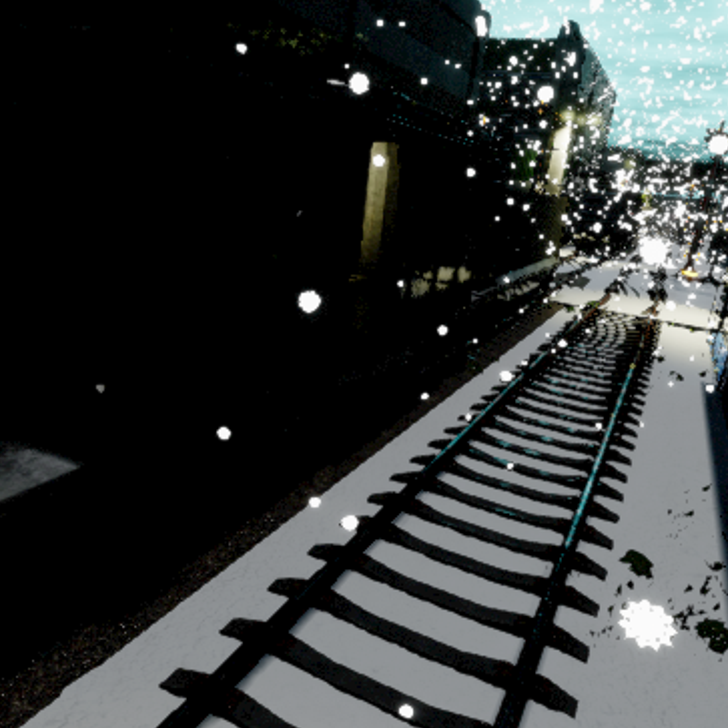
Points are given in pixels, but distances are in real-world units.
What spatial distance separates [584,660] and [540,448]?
5.32 metres

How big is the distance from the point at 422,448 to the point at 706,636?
497cm

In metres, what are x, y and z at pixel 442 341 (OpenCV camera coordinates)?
(1.80, -0.51, 14.58)

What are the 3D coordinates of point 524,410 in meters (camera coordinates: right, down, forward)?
(3.22, 0.91, 12.78)

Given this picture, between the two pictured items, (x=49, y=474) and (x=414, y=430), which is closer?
(x=49, y=474)

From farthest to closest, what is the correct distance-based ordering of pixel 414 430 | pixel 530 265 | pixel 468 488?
pixel 530 265 → pixel 414 430 → pixel 468 488

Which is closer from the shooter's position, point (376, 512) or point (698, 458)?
point (376, 512)

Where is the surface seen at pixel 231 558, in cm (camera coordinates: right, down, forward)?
(-146, 215, 709)

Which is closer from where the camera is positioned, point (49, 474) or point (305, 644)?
point (49, 474)

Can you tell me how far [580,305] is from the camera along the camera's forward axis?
24.0m

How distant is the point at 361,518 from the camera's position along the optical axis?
25.6 ft

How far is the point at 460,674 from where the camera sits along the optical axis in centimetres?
562

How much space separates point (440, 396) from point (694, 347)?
40.4 feet

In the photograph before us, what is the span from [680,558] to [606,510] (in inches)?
41.6

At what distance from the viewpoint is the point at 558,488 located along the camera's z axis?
374 inches

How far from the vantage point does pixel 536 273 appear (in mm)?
23027

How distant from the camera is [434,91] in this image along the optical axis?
933 inches

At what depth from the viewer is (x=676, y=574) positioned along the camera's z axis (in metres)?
7.81

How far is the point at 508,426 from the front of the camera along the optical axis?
11565 mm

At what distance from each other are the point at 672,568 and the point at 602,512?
1096mm

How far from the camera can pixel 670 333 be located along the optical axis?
2303 centimetres

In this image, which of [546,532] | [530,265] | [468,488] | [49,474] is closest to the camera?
[49,474]

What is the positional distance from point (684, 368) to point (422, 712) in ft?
52.7
